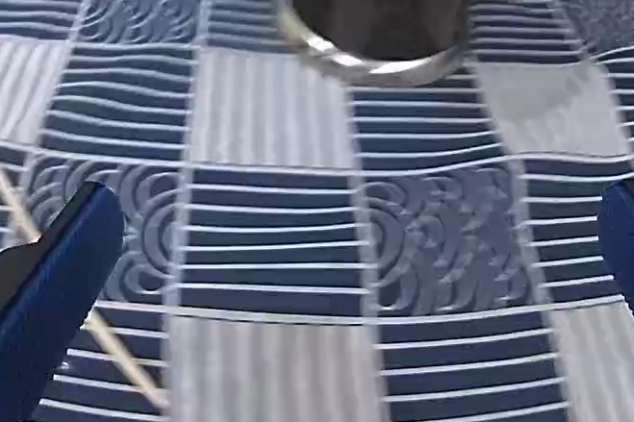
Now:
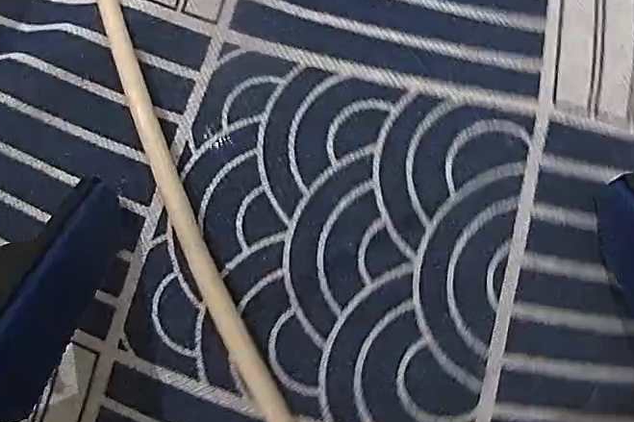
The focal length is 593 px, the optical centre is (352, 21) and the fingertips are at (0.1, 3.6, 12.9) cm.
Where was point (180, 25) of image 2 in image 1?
[14, 148]
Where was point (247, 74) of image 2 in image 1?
[47, 166]
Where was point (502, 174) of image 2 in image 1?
[170, 193]
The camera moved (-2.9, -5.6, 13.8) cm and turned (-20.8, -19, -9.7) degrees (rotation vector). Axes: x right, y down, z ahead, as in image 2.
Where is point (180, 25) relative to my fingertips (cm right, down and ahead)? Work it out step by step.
Match in image 1: (14, 148)
Lens distortion: too large to triangulate
Depth by eye ≈ 13.3 cm
Right of the camera = (x - centre x) × depth / focal length = (180 - 352) × 13.3 / 593 = -3.9 cm
Down from the camera = (y - centre y) × depth / focal length = (25 - 21) × 13.3 / 593 = 0.1 cm
Offset = (right, down, depth) - fingertips = (-3.9, 0.1, 13.3) - (0.1, 3.6, 12.9) = (-4.0, -3.5, 0.4) cm
Is that point where the fingertips would close? no
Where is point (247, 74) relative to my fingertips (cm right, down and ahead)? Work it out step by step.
Match in image 1: (47, 166)
Lens distortion: too large to triangulate
Depth by eye ≈ 12.7 cm
Right of the camera = (x - centre x) × depth / focal length = (247 - 352) × 12.7 / 593 = -2.2 cm
Down from the camera = (y - centre y) × depth / focal length = (74 - 21) × 12.7 / 593 = 1.1 cm
Offset = (right, down, depth) - fingertips = (-2.2, 1.1, 12.7) - (0.1, 3.6, 12.9) = (-2.3, -2.5, -0.2) cm
Is that point where the fingertips would close? no
